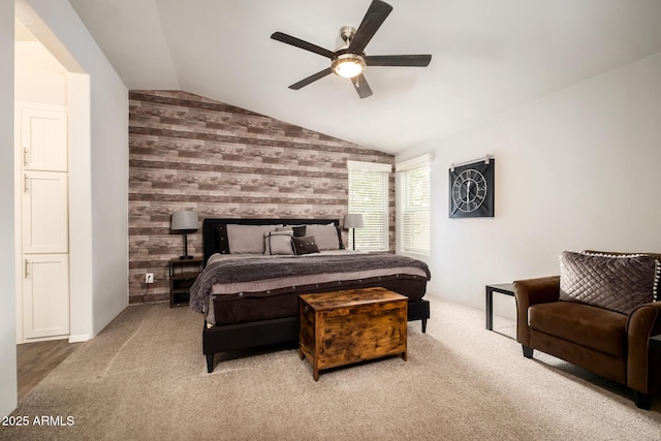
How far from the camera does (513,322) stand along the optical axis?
342 centimetres

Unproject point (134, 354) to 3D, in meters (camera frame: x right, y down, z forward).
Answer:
(-1.74, 1.19, 2.60)

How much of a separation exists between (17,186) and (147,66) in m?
1.95

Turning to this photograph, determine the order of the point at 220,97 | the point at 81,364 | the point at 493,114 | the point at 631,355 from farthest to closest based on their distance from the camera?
the point at 220,97
the point at 493,114
the point at 81,364
the point at 631,355

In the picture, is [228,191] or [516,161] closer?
[516,161]

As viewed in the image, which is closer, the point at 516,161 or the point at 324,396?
the point at 324,396

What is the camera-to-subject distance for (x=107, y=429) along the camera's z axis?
165 centimetres

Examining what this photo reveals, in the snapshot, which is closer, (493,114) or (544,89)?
(544,89)

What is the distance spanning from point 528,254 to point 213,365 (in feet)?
11.2

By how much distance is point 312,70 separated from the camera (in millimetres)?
3383

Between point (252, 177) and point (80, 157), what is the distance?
2.27m

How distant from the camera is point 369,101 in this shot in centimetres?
386

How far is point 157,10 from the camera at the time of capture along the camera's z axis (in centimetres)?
279

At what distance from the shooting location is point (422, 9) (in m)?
2.26

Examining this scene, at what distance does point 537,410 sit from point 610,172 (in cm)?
220

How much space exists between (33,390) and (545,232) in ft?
15.2

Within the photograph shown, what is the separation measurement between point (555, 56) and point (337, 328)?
2.94 meters

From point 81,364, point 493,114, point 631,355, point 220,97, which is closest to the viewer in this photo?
point 631,355

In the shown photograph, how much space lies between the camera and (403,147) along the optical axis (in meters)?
5.30

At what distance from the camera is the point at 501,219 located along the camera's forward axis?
11.9 feet

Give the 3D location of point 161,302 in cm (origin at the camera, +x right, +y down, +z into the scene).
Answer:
(-249, 120, 432)

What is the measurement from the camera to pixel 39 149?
2887 mm

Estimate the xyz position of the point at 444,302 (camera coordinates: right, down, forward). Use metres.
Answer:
(1.70, 1.21, 4.36)
